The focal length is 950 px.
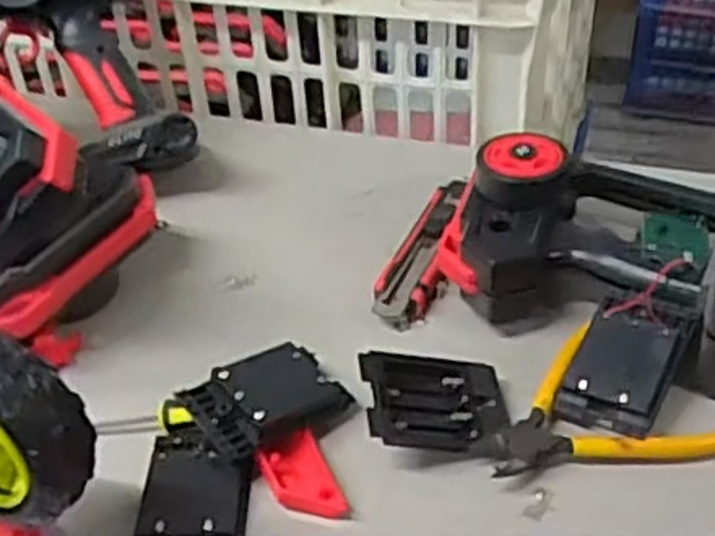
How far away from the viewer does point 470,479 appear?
487mm

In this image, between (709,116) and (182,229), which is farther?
(709,116)

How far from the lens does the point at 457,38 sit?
2.306ft

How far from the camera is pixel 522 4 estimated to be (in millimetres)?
671

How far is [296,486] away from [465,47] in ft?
1.22

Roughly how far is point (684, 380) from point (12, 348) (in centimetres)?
35.3

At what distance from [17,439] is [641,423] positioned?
0.30 m

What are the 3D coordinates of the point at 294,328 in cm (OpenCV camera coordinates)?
(-3.9, 3.8, 59.8)

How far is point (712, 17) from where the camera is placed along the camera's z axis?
195.8 cm

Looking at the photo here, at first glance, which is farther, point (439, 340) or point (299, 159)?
point (299, 159)

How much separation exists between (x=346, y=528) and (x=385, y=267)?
7.61 inches

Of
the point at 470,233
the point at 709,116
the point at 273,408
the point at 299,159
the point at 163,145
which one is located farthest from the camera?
the point at 709,116

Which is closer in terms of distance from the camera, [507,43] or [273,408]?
[273,408]

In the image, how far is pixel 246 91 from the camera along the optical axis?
2.625 ft

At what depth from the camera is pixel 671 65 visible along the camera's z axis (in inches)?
79.62

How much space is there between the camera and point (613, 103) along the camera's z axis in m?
2.11

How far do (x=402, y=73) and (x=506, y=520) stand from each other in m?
0.38

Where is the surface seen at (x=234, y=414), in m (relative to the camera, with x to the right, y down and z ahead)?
(-0.063, 0.076, 0.497)

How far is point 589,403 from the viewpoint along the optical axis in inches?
19.76

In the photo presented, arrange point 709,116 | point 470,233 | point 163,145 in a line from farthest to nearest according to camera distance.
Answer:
1. point 709,116
2. point 163,145
3. point 470,233

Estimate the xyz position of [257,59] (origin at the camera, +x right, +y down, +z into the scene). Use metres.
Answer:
(-0.081, -0.170, 0.778)

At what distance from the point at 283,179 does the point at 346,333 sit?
183mm

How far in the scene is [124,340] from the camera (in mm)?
588
